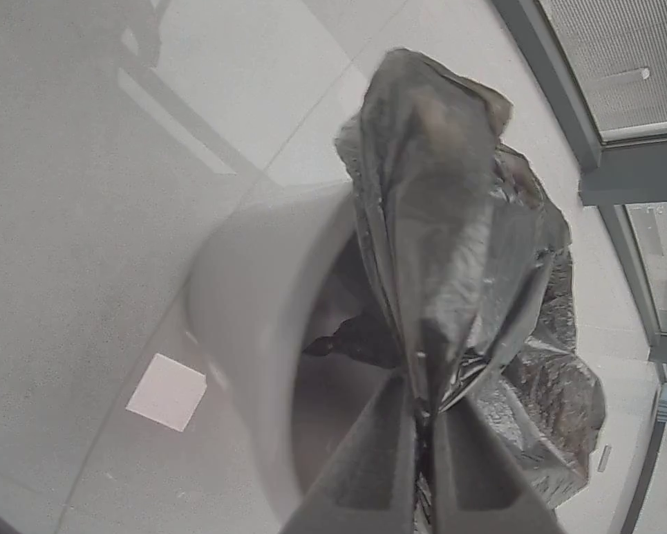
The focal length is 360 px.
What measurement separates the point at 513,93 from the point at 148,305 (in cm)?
66.5

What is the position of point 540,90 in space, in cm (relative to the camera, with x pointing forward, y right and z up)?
(61.6, 43.5, 36.5)

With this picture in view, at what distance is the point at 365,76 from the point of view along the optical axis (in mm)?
391

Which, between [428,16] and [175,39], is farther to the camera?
[428,16]

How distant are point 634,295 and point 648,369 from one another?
798mm

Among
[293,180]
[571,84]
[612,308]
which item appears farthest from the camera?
[612,308]

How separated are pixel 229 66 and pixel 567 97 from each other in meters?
0.681

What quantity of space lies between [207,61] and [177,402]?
0.310 metres

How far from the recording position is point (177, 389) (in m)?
0.325

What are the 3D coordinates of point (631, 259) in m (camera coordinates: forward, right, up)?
(0.953, 0.980, -0.021)

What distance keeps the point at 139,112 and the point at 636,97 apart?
928 millimetres

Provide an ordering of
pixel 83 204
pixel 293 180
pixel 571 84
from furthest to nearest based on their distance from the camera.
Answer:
pixel 571 84, pixel 293 180, pixel 83 204

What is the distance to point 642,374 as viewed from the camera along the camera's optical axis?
1396mm

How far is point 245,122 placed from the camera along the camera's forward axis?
32.6cm

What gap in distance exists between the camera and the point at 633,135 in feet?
2.140

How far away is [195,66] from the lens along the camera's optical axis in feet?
0.958

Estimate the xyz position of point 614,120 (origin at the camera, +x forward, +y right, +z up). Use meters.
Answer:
(0.650, 0.678, 0.335)

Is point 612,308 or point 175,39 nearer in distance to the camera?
point 175,39

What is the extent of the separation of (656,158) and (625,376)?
1.006m

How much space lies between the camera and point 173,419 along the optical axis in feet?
1.068

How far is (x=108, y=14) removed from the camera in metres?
0.242

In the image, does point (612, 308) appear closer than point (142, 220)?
No

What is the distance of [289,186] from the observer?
1.189 ft
